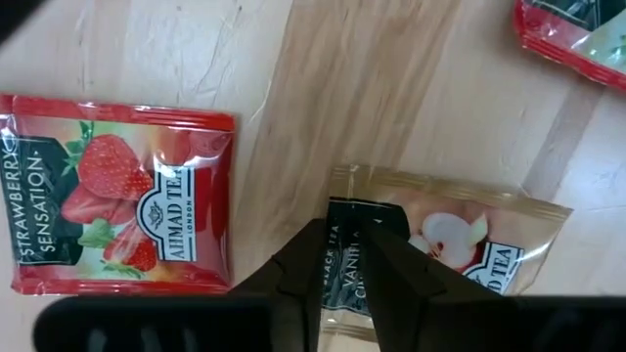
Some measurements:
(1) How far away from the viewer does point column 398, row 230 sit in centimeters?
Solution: The depth is 9.8 centimeters.
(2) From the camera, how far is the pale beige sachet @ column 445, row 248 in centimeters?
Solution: Estimated at 10.0 centimeters.
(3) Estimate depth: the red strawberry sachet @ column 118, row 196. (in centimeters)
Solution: Maybe 8.9 centimeters.
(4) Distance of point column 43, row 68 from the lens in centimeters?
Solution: I'd estimate 8.1 centimeters.
